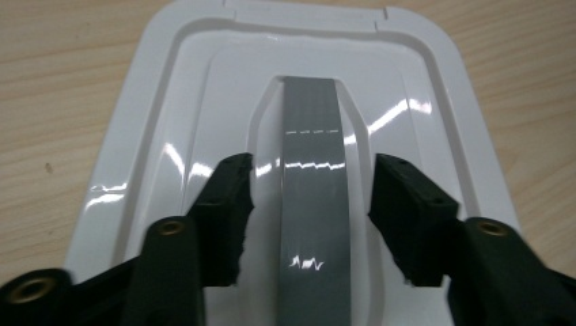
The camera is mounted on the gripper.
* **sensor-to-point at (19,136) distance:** 0.130 meters.
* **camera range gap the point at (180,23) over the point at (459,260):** 0.090 meters.
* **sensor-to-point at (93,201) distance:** 0.113 meters.
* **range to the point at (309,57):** 0.159 meters.
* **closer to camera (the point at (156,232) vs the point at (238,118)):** The point at (156,232).
